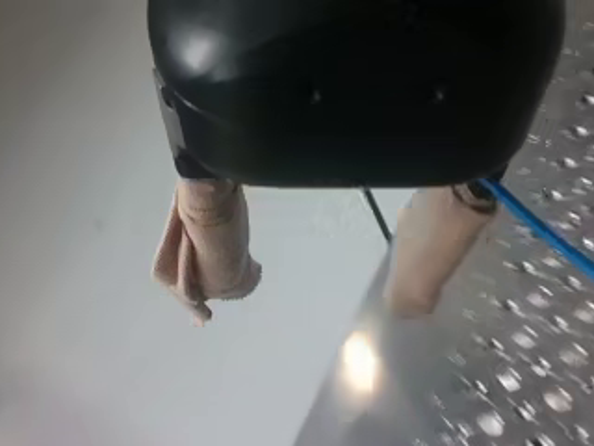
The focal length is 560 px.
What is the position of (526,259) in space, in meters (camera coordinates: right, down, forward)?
(0.106, 0.017, 0.262)

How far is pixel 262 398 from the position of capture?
1.01 m

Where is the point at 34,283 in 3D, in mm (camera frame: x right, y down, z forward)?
(-583, 134, 1248)

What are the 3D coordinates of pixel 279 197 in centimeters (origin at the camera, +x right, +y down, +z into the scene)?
(-3.8, -5.4, 122.2)

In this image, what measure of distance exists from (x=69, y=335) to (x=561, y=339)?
109.9 cm

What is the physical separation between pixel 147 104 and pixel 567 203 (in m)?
1.29

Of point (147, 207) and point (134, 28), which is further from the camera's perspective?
point (134, 28)

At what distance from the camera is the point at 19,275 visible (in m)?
1.27

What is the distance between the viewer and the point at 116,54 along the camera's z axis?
155.1 cm

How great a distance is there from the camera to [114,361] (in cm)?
110.2

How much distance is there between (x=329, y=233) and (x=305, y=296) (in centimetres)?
14.3

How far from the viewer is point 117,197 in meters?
1.30

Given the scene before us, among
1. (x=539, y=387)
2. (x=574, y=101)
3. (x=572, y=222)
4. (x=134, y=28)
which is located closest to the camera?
(x=539, y=387)

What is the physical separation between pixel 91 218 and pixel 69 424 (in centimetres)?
46.1

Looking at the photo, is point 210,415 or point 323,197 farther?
point 323,197

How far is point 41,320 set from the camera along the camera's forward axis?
1195mm

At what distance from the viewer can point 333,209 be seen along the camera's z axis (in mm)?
1174

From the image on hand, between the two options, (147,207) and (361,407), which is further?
(147,207)

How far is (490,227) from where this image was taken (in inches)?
10.84

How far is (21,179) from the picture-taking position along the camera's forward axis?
1428mm

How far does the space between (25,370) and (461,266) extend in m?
1.11

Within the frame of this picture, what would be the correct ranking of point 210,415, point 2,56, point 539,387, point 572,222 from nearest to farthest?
point 539,387, point 572,222, point 210,415, point 2,56

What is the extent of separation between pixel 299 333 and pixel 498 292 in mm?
819
